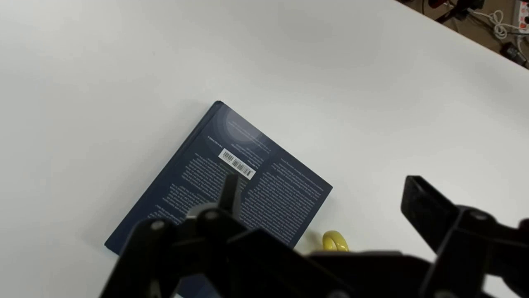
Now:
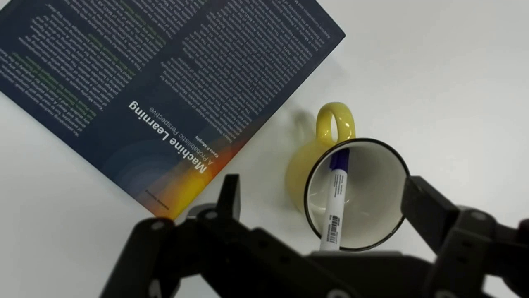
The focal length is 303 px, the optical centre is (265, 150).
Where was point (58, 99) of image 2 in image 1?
hidden
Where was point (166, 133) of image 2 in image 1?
hidden
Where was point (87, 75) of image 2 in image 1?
hidden
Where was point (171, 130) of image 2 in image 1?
hidden
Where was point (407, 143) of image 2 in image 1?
[385, 239]
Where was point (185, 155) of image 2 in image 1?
hidden
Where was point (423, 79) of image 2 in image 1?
[387, 194]
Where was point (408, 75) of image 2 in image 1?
[377, 193]
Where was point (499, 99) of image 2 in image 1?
hidden
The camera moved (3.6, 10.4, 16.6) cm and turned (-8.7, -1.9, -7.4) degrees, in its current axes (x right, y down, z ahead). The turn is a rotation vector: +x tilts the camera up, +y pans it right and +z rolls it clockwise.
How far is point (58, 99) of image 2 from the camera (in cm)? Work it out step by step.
In image 1: hidden, so can't triangulate
Estimated depth ~ 24.1 cm
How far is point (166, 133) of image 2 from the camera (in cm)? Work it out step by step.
In image 1: hidden, so can't triangulate
Estimated depth ~ 25.8 cm
